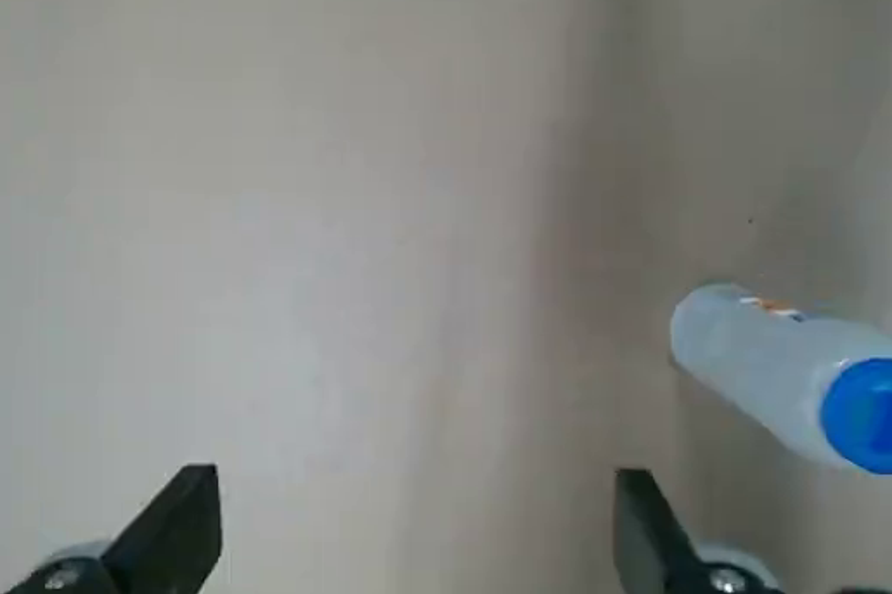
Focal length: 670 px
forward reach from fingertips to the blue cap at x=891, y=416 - 196 millimeters.
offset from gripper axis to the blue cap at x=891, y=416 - Right 235 millimeters, down 57 millimeters.
